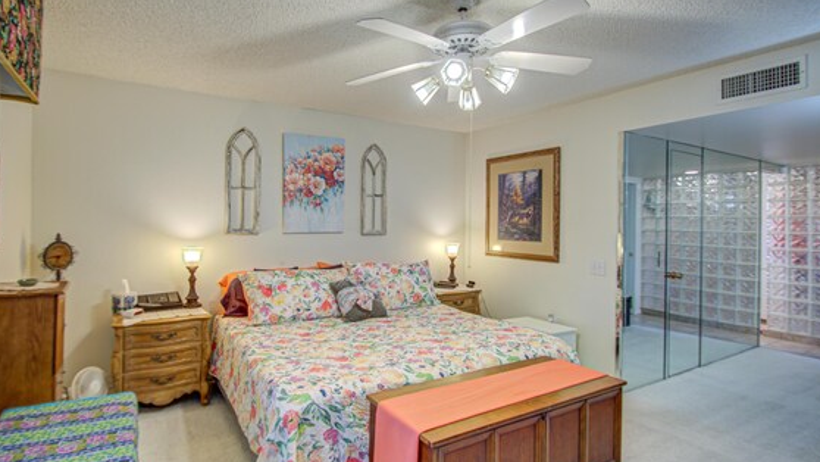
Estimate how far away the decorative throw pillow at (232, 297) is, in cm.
336.5
